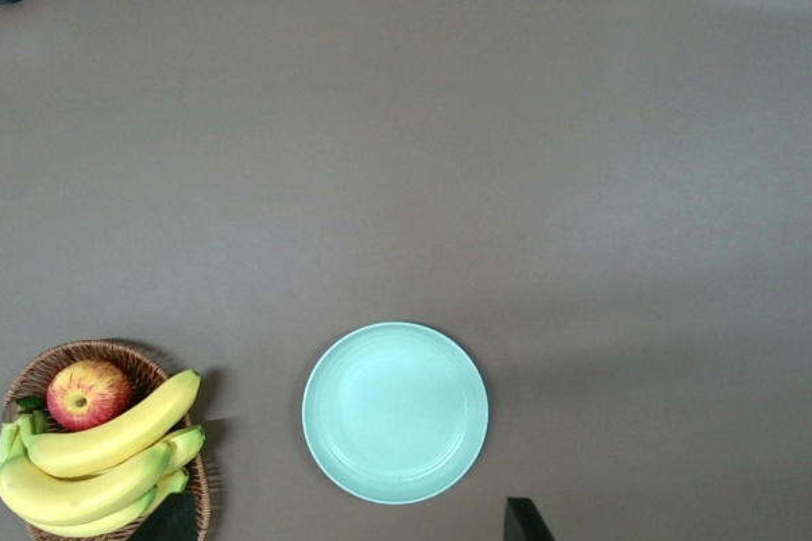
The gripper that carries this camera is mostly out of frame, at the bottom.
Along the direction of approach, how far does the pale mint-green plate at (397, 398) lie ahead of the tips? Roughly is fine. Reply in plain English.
The forward distance from the fingertips along the approach axis to the pale mint-green plate at (397, 398) is 41 cm.
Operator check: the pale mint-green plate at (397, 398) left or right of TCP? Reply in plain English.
Horizontally, the pale mint-green plate at (397, 398) is offset from the gripper to the right.
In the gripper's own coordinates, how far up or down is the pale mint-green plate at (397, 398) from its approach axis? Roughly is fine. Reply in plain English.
For the arm to point straight at the pale mint-green plate at (397, 398), its up/down shift in the gripper frame is 5 cm down.
